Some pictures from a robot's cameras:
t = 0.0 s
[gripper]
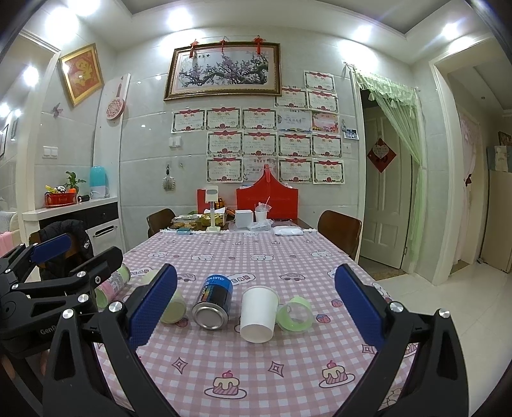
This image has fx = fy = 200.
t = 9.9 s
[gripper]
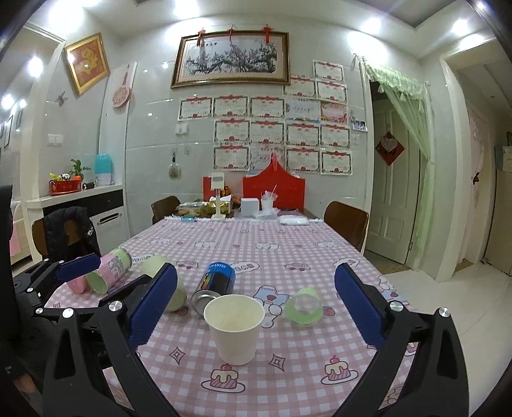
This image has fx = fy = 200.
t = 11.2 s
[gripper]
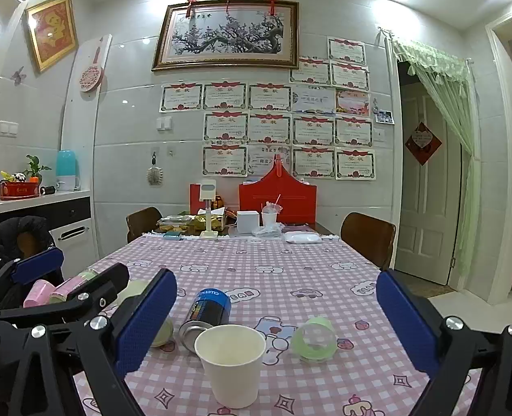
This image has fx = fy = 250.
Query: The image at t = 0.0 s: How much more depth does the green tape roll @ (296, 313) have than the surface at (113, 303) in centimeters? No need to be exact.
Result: 25 centimeters
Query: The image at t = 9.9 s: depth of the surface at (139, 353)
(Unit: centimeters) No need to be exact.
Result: 20 centimeters
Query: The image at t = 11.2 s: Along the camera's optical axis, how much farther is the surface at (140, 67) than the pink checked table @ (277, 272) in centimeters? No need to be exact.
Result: 73 centimeters
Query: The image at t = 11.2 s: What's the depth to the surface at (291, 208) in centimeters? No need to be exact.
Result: 130 centimeters
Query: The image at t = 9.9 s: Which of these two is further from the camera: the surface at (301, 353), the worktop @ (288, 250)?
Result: The worktop @ (288, 250)
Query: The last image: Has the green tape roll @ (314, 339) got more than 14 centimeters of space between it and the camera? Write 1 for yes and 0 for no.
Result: 1
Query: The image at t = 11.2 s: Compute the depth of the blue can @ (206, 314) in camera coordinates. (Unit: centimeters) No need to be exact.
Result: 33 centimeters
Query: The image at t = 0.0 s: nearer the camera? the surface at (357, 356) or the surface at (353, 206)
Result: The surface at (357, 356)
